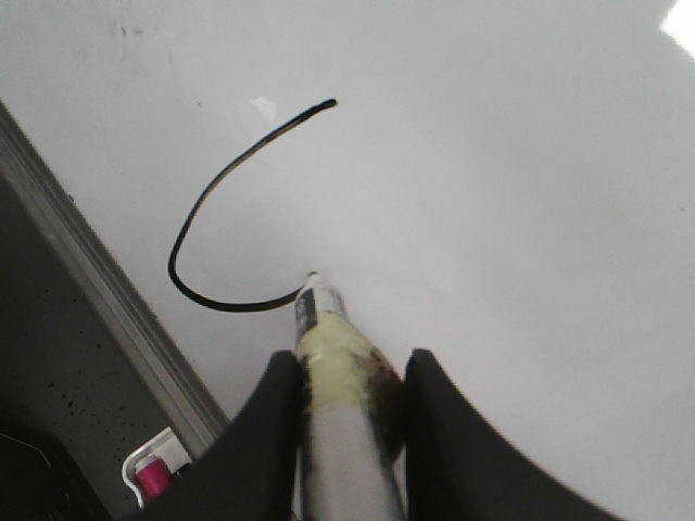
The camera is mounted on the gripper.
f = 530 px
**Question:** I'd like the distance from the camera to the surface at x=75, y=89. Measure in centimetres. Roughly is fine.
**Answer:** Around 22 cm.

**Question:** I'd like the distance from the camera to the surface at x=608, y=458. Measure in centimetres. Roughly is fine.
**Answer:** Around 16 cm.

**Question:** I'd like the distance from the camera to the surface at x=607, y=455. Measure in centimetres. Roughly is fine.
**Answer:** Around 16 cm.

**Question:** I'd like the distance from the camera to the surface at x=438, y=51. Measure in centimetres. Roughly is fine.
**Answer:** Around 18 cm.

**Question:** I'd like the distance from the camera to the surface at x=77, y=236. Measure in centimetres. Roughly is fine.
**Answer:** Around 22 cm.

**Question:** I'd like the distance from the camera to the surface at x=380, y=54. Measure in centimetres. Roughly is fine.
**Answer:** Around 18 cm.

